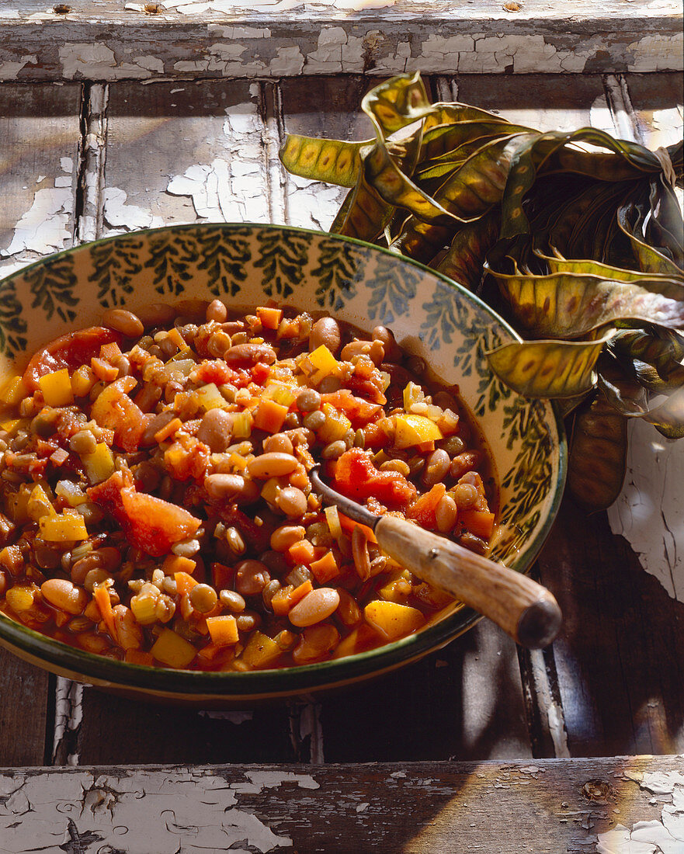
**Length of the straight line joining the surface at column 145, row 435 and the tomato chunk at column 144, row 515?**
~5.6cm

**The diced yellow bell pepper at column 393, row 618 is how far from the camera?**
~52.6cm

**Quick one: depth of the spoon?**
~45.3cm

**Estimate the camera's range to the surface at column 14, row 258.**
~72.5cm

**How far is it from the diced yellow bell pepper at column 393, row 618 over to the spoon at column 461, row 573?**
~8.3cm

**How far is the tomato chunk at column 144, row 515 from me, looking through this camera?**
~54.4cm

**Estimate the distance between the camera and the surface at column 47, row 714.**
~55.1cm

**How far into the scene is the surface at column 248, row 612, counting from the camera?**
~53.5cm

